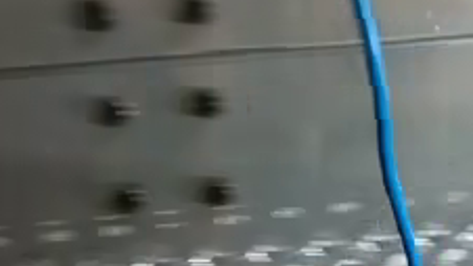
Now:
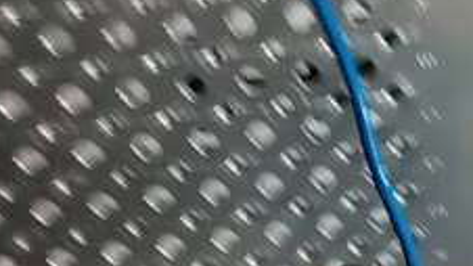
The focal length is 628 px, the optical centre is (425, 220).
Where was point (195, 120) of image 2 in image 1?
out of view
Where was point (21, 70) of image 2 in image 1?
out of view
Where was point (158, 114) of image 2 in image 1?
out of view
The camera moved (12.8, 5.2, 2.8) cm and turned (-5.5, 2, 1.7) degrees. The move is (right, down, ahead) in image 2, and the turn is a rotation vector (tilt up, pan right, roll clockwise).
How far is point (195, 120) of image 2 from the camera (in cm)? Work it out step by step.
In image 1: out of view, so can't triangulate
Estimated depth ~ 22.5 cm
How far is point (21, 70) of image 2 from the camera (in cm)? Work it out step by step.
In image 1: out of view, so can't triangulate
Estimated depth ~ 21.2 cm
